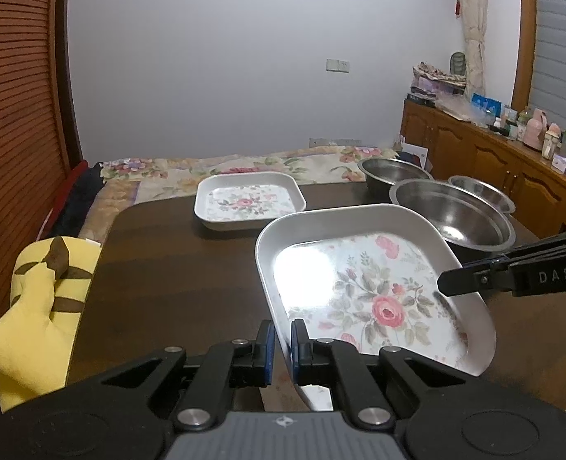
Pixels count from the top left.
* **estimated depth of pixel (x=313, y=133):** 220.1 cm
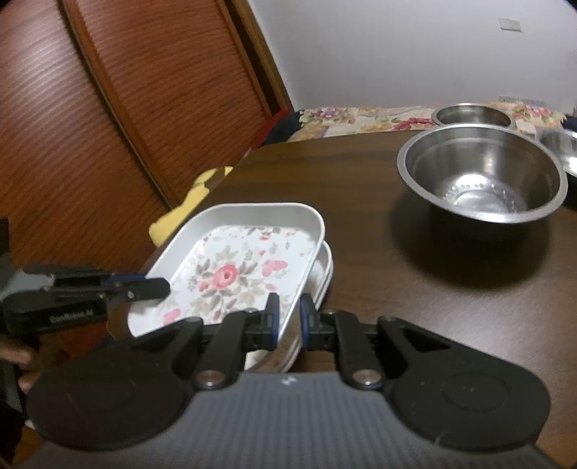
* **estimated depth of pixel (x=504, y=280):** 16.2 cm
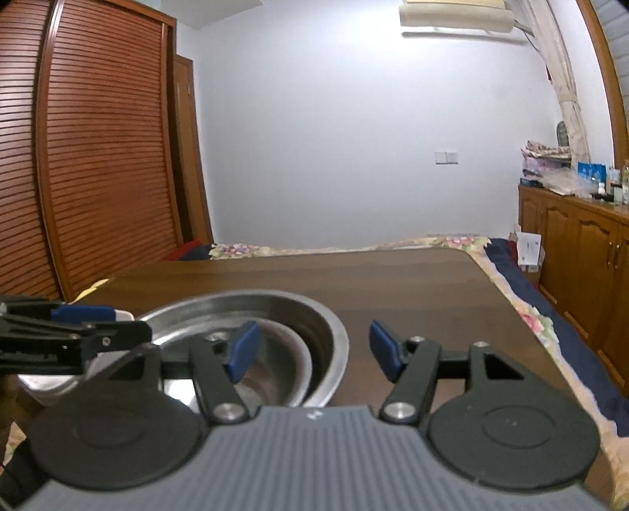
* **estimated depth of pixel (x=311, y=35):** 178.7 cm
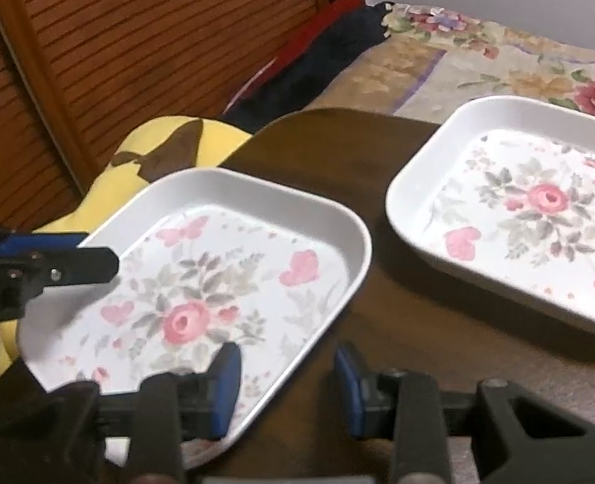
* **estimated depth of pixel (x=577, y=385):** 14.6 cm
